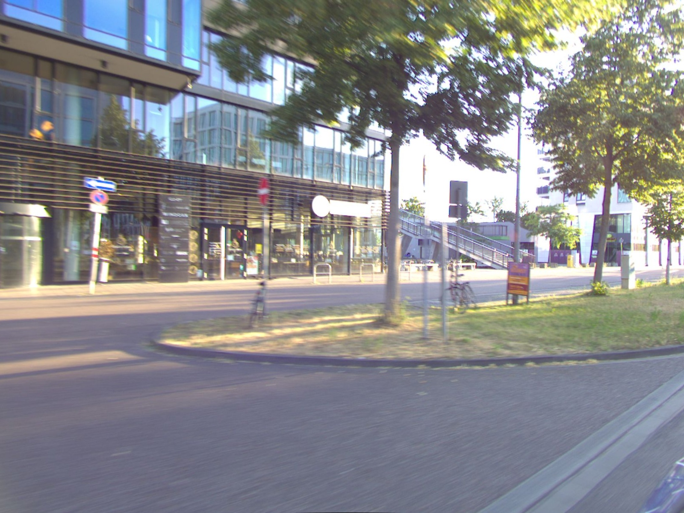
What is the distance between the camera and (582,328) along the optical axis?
731 cm

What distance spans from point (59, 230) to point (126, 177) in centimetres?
300

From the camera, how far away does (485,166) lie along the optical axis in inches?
360

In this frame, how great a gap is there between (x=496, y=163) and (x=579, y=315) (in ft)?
11.5

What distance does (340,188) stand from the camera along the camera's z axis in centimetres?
2394

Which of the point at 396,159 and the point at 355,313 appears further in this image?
the point at 355,313

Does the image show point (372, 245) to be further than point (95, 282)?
Yes

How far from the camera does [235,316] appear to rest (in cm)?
946

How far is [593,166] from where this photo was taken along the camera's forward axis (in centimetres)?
1452

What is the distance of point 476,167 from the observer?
30.8ft

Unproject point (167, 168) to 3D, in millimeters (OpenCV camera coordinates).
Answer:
(-7218, -3518, 17663)

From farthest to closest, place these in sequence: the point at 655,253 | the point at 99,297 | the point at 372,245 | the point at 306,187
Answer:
1. the point at 655,253
2. the point at 372,245
3. the point at 306,187
4. the point at 99,297

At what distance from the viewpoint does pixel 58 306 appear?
10.7 meters

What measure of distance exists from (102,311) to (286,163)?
1618 centimetres

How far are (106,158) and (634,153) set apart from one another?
18.8m

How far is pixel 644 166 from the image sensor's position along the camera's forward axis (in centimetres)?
1238

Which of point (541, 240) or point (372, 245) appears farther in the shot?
point (541, 240)

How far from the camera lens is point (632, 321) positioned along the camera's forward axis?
25.9ft

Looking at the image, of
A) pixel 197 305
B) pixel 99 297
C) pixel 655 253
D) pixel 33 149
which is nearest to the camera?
pixel 197 305

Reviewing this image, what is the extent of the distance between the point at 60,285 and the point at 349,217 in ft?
46.8

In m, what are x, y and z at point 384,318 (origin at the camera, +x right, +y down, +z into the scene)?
(0.81, 1.12, 8.00)

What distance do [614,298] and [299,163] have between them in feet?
54.9

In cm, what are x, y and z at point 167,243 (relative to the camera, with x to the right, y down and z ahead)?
(-714, -51, 1746)
